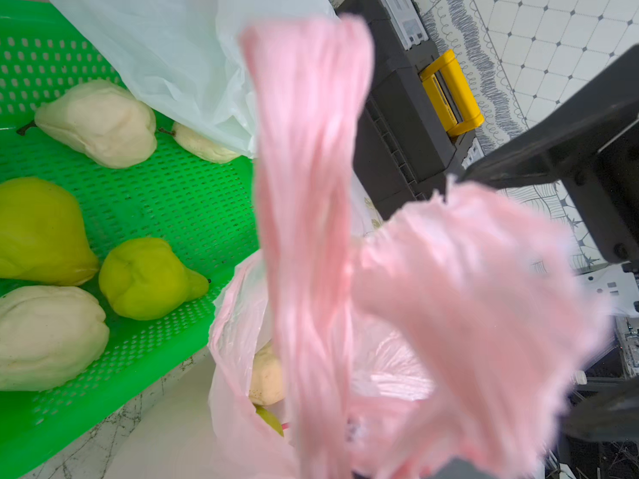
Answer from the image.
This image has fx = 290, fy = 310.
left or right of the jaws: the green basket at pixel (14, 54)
Left!

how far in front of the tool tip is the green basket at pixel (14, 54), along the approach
Something like 19.2 cm.

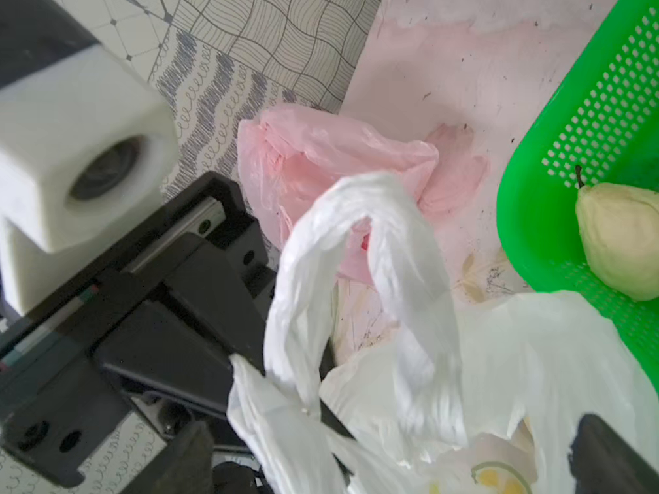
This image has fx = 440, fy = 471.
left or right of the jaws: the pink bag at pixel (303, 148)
Left!

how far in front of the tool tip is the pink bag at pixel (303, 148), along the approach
Something like 35.4 cm.

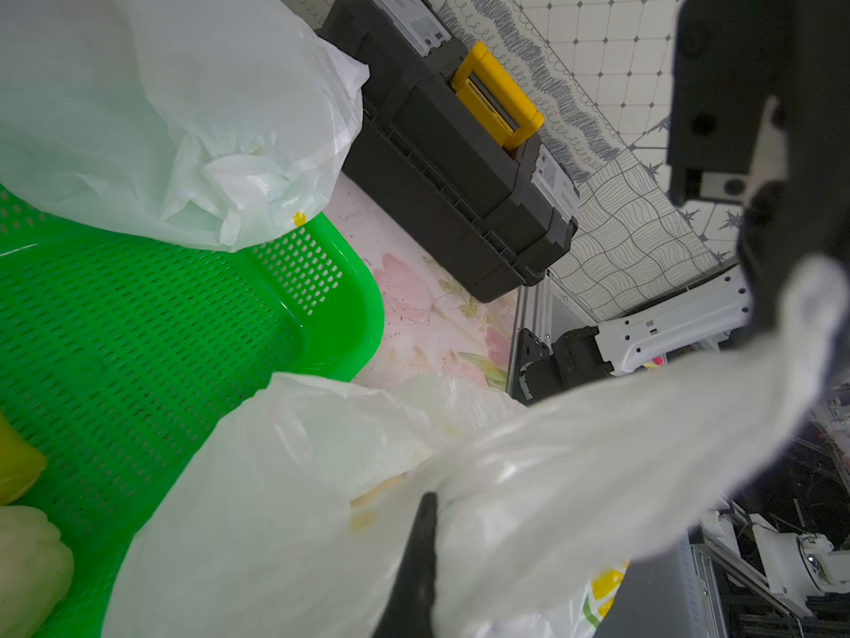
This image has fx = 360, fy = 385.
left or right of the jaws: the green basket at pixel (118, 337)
Left!

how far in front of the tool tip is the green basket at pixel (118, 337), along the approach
Something like 17.7 cm.

